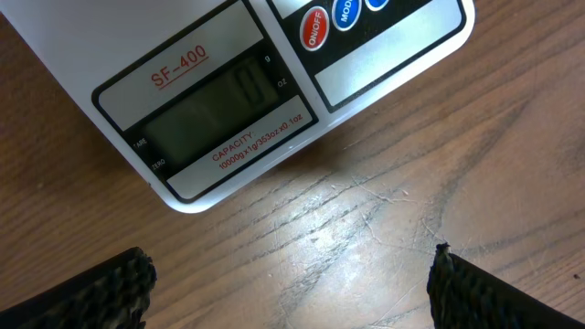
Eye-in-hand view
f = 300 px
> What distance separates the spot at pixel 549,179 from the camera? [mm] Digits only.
159
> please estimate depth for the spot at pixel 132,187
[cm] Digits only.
13.9
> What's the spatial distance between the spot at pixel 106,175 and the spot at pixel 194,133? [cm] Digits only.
5.3
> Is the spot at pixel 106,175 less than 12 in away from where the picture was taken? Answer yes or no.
Yes
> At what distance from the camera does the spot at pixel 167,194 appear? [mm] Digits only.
124
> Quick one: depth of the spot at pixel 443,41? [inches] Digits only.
4.8
